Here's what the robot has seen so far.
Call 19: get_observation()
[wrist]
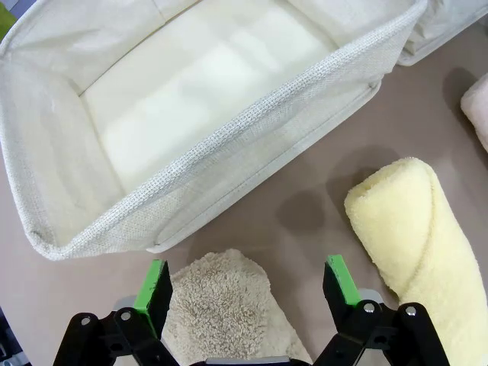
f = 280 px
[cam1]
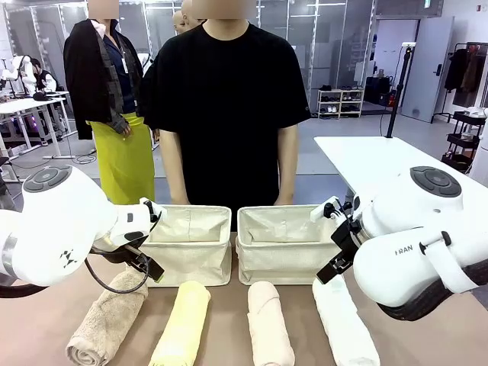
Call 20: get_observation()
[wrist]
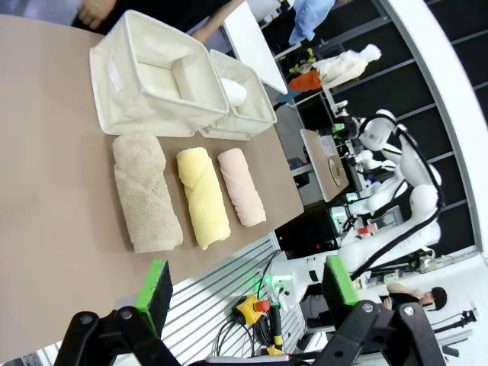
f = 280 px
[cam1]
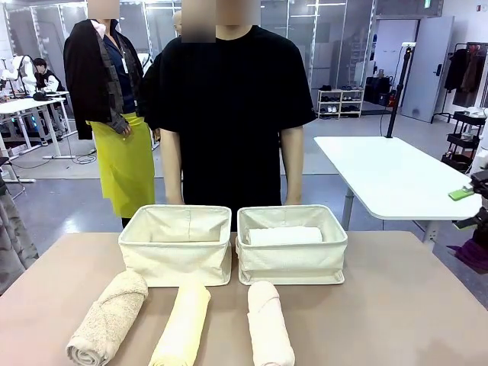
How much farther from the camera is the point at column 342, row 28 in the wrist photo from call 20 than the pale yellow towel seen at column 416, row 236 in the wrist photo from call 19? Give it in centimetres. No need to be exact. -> 387 cm.
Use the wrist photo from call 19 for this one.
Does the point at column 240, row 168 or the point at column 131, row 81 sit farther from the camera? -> The point at column 131, row 81.
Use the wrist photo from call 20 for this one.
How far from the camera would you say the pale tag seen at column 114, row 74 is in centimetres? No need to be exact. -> 44 cm.
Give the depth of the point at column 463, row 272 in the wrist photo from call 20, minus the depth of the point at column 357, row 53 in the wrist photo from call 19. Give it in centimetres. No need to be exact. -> 287 cm.
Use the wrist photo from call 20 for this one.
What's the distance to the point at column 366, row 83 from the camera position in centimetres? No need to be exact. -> 402 cm.
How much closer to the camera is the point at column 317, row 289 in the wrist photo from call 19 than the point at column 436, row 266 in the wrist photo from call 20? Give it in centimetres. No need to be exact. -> 324 cm.
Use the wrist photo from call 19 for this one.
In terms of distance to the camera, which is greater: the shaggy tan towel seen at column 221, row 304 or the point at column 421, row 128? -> The point at column 421, row 128.
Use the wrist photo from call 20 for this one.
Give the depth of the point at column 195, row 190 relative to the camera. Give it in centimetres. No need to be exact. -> 58 cm.
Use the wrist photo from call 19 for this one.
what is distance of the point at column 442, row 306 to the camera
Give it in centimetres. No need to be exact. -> 15 cm.
